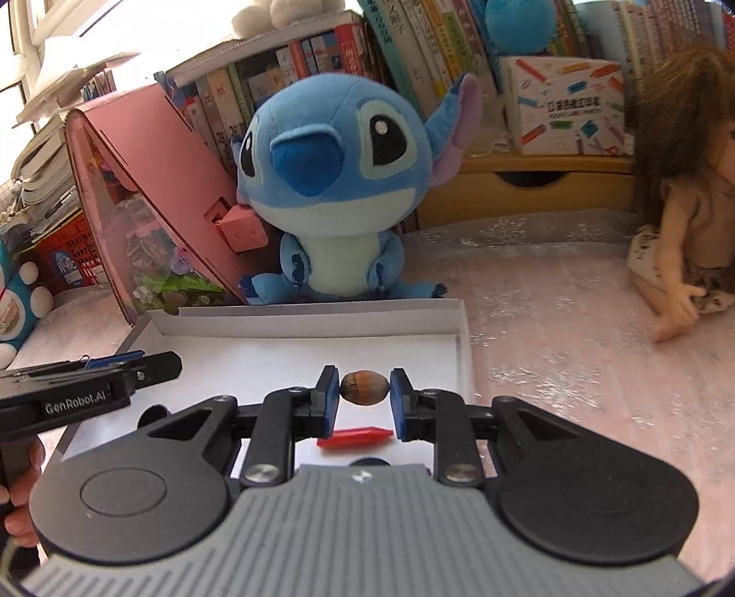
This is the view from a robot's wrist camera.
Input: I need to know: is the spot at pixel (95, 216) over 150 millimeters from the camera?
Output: Yes.
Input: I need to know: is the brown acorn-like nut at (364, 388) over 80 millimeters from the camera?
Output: Yes.
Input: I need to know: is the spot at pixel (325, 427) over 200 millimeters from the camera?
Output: No.
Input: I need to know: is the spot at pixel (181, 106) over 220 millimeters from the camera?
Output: Yes.
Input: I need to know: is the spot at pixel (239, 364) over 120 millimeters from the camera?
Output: Yes.
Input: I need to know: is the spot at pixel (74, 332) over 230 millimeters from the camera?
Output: Yes.
